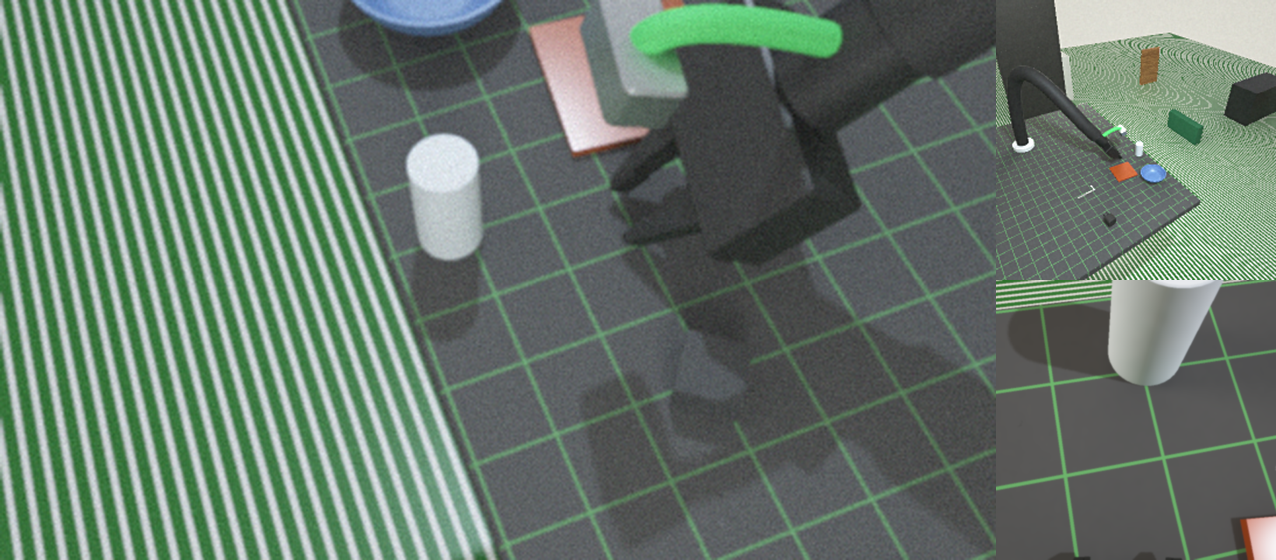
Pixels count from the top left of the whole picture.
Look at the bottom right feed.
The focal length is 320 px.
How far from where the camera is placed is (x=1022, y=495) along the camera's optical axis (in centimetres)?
11.5

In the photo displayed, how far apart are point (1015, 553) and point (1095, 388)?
2.72 inches

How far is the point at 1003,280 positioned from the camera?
1172 mm

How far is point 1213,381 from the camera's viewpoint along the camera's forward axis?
13.9cm

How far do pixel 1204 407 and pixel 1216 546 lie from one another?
5.5 cm

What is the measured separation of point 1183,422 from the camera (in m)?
0.131

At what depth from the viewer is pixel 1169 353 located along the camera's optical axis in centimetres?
11.1

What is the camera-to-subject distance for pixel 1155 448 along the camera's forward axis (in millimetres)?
127

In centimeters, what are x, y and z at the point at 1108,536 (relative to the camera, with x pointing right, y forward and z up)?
(-1.0, 11.4, -4.2)

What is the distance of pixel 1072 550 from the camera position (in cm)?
11.1

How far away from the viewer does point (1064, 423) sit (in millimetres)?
125

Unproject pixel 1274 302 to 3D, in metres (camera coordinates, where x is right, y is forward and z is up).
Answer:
(0.067, 0.157, 0.057)

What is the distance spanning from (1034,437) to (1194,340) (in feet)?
0.270
